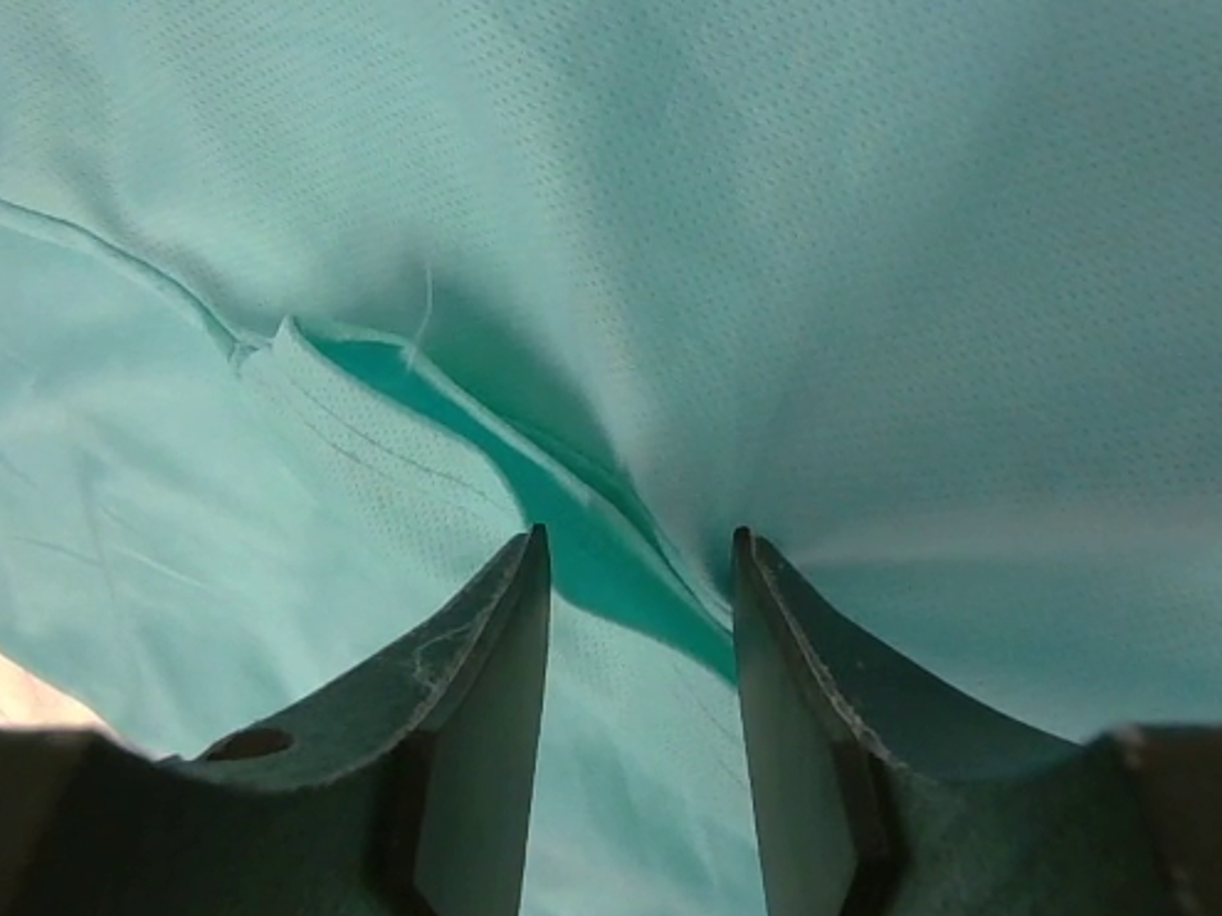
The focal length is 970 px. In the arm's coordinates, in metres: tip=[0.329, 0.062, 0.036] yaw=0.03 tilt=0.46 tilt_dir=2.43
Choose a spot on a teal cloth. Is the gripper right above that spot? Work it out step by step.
Teal cloth: at (941, 208)
Going straight down, the gripper lands at: (675, 494)
Offset right in the picture ≈ 0.036 m
Offset up in the picture ≈ 0.053 m
Picture right, in the arm's axes = (cos(yaw), sin(yaw)) = (cos(0.03), sin(0.03)) = (1.000, 0.030)
Picture up, in the arm's axes = (-sin(yaw), cos(yaw)) = (-0.030, 1.000)
Move = offset right * picture right + offset up * picture up = 0.036 * (1.000, 0.030) + 0.053 * (-0.030, 1.000) = (0.034, 0.054) m
Target = tip + move = (0.329, 0.062) + (0.034, 0.054) = (0.363, 0.116) m
Length of the move = sqrt(0.034^2 + 0.054^2) = 0.064 m
Lined up (within 0.02 m)? 0.064 >= 0.02, so no
